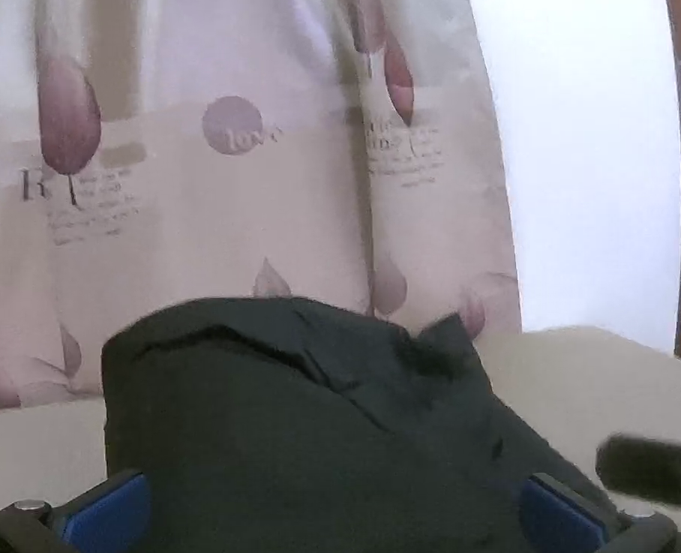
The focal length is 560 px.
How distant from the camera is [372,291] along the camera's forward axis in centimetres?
77.9

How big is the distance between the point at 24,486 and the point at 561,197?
85.0 cm

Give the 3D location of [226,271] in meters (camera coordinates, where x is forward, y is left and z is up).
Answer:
(0.723, 0.149, 0.008)

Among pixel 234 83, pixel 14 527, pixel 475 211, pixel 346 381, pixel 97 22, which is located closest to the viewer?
pixel 14 527

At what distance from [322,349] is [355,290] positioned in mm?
430

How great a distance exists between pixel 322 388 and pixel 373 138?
445 millimetres

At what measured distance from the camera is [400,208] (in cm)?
73.4

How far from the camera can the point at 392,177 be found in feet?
2.350

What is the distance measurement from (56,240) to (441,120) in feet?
1.713

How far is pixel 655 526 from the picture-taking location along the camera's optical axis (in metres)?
0.080

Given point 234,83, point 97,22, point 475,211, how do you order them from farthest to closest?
point 475,211 > point 234,83 > point 97,22

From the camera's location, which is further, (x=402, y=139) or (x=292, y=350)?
(x=402, y=139)

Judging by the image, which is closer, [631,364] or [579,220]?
[631,364]

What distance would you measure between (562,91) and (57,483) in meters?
0.892

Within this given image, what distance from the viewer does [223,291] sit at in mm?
727

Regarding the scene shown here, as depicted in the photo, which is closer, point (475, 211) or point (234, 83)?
point (234, 83)

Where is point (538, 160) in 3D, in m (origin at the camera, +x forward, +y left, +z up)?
(0.837, -0.309, 0.188)

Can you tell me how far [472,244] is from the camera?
0.807 metres

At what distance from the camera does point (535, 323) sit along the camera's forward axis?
0.878 m

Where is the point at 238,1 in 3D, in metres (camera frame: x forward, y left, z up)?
(0.662, 0.129, 0.362)

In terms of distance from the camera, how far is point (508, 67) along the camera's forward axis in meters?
0.801

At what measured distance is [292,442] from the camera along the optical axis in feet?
0.933

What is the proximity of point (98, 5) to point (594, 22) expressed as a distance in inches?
30.56
